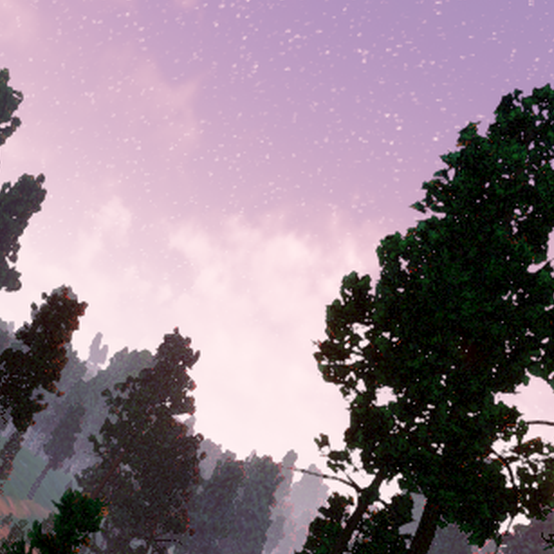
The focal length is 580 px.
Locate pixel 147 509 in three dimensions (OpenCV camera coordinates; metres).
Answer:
(-17.47, 31.50, 72.45)

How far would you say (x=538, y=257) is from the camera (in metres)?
38.6

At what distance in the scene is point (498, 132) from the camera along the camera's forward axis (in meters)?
40.0

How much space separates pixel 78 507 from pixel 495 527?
765 inches

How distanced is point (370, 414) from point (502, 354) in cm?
882

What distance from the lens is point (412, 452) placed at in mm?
29286

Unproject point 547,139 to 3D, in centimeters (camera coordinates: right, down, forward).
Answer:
(1505, -746, 3839)

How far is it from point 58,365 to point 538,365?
39.0 m

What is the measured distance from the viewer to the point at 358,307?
3300 centimetres

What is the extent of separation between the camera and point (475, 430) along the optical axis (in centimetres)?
2939

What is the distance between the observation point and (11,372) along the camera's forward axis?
51.9 meters

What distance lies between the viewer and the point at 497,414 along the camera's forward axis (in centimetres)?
2855

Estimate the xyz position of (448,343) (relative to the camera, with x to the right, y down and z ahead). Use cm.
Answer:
(848, 377, 3189)

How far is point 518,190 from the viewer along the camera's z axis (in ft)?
118

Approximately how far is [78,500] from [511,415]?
1976cm

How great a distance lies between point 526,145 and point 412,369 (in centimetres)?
1958

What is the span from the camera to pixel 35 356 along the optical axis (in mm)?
50311
